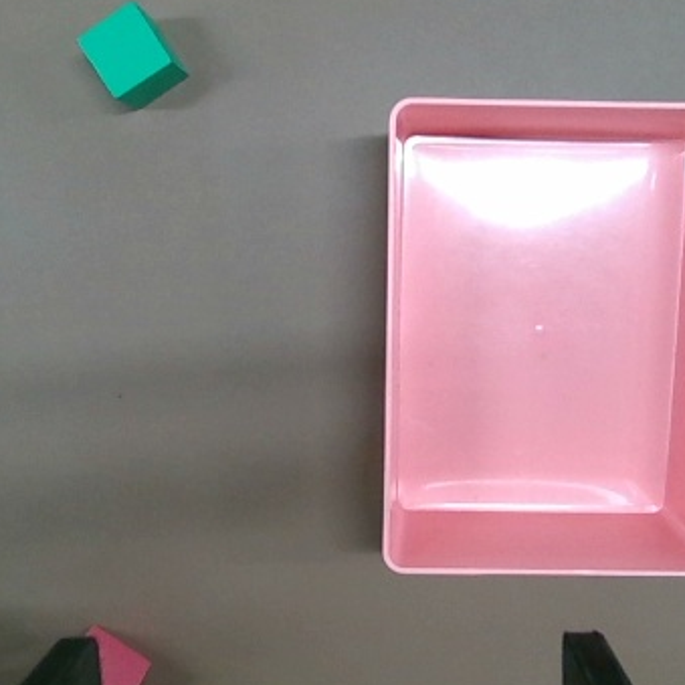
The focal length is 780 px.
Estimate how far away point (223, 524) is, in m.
0.651
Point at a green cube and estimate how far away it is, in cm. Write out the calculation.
Pixel: (134, 63)
Endpoints: (100, 78), (162, 37)
Size in the image = √((162 − 100)² + (78 − 37)²) = 74 px
Physical size ≈ 5.2 cm
Depth = focal length × physical size / size in the image = 780 × 5.2 / 74 = 54.8 cm
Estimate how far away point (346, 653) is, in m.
0.670
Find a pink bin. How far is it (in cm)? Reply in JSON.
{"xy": [570, 237], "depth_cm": 60.8}
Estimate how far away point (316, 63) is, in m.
0.587
